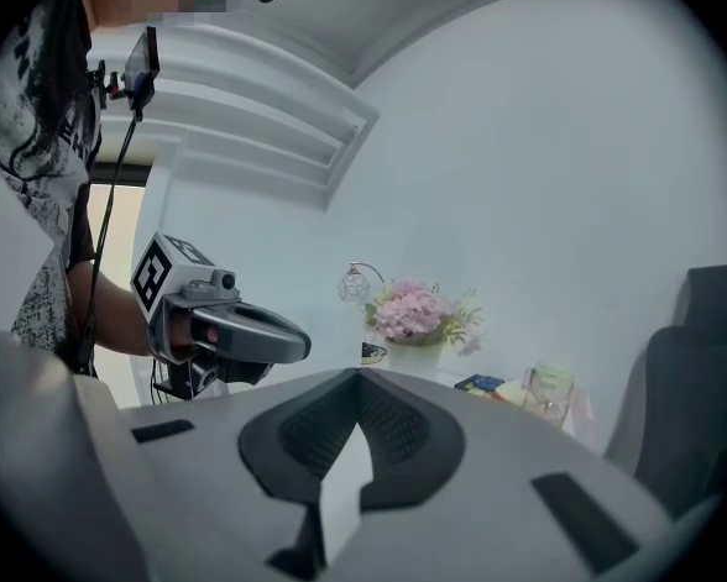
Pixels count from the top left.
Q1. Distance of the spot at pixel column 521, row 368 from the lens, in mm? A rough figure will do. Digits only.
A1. 440

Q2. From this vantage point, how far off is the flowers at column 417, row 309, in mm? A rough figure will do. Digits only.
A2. 190

